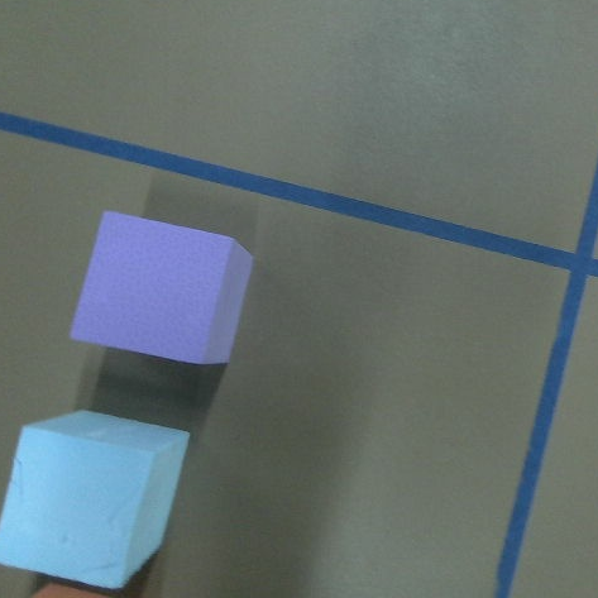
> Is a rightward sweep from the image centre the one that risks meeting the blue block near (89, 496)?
No
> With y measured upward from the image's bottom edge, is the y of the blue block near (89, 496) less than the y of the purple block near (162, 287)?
Yes
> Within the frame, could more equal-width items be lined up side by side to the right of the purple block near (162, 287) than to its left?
Yes
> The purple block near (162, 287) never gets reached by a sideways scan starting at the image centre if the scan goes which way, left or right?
Right
